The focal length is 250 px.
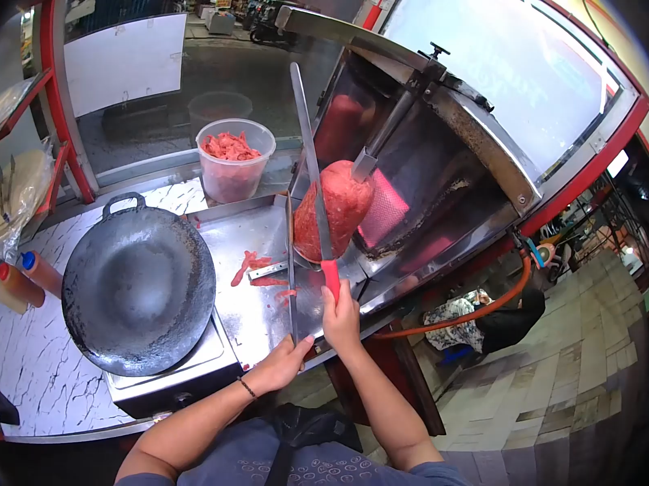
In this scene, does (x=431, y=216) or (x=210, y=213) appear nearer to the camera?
(x=431, y=216)

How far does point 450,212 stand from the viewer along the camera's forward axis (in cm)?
39.5

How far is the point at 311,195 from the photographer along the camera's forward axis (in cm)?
41.0

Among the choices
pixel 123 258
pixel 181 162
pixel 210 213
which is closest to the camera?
pixel 123 258

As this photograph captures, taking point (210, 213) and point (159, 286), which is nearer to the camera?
point (159, 286)

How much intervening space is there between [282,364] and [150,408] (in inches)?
12.15

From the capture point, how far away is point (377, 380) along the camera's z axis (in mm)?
382

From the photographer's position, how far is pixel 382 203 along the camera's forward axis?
1.688 feet

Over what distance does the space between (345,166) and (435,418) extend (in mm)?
782

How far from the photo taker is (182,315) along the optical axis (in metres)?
0.371

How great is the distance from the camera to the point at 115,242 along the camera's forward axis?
370mm

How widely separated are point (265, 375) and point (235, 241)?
0.369 m

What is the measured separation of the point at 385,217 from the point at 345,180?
0.581 feet

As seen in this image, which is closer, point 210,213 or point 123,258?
point 123,258

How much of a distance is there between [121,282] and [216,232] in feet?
0.948

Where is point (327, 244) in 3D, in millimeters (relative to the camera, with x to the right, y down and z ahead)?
(6, 2, 421)

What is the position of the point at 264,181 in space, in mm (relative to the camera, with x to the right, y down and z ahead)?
(-202, -209, 813)

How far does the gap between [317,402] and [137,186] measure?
4.727ft

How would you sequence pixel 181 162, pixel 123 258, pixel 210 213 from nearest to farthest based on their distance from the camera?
pixel 123 258
pixel 210 213
pixel 181 162

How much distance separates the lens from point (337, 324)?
0.413 m

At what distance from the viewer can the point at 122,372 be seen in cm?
26.6

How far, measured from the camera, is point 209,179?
632 mm

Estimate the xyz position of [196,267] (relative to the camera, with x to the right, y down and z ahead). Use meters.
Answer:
(-0.237, 0.044, 0.419)
